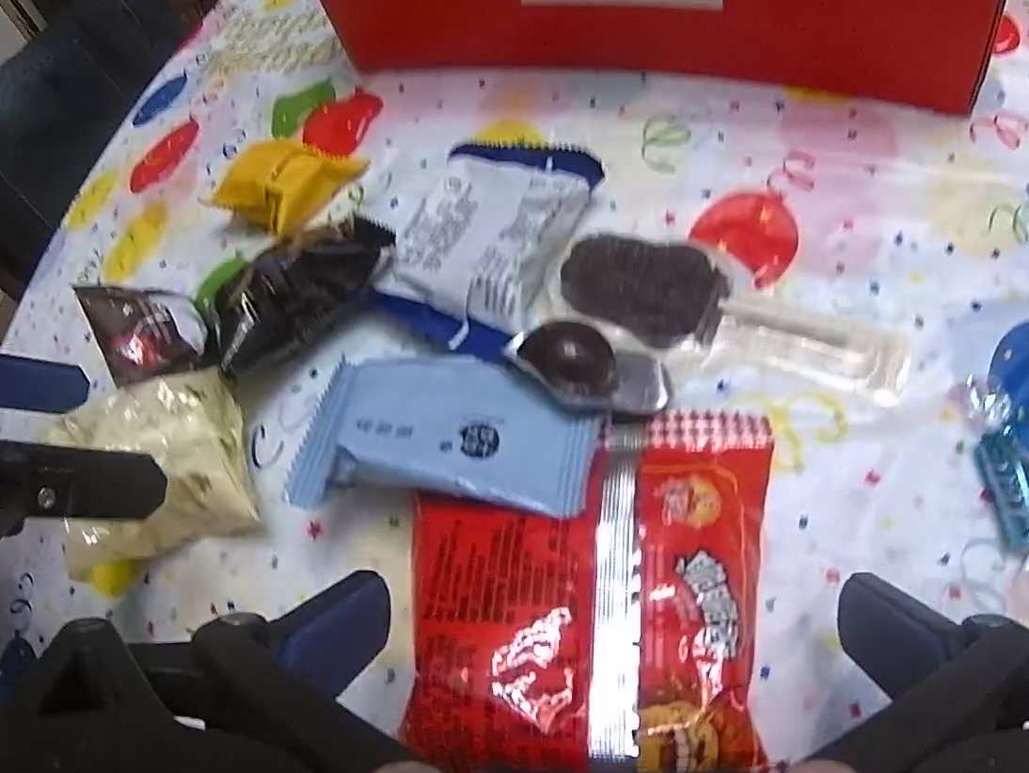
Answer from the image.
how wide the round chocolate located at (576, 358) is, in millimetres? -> Best guess: 29 mm.
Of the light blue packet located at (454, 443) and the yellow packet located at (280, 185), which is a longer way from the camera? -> Farther: the yellow packet
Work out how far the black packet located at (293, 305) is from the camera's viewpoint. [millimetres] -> Looks like 212 mm.
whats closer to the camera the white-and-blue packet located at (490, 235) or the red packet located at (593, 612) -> The red packet is nearer.
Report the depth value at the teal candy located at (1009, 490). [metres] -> The camera is 0.172 m from the teal candy located at (1009, 490).
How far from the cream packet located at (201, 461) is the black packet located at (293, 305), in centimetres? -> Close to 6.0 cm.
